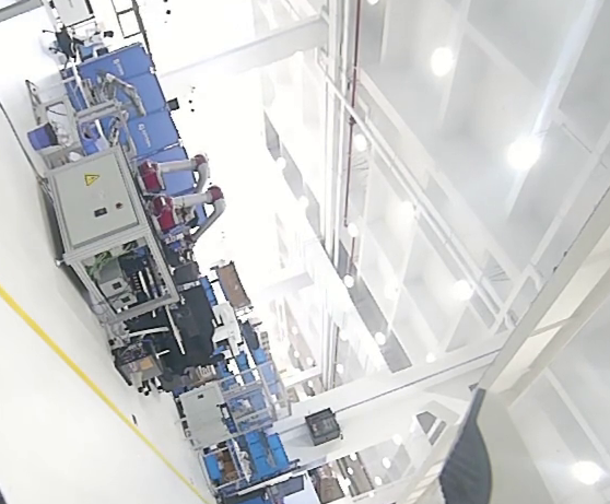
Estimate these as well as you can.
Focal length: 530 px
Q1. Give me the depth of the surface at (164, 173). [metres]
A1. roughly 5.518 metres

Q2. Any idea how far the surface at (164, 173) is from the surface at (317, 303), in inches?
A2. roughly 187.3 inches

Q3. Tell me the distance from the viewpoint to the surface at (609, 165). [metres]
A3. roughly 5.535 metres

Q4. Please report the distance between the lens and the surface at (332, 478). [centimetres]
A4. roughly 921.4 centimetres

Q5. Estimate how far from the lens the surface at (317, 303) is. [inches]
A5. roughly 378.7 inches

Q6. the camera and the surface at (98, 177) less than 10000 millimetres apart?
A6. yep

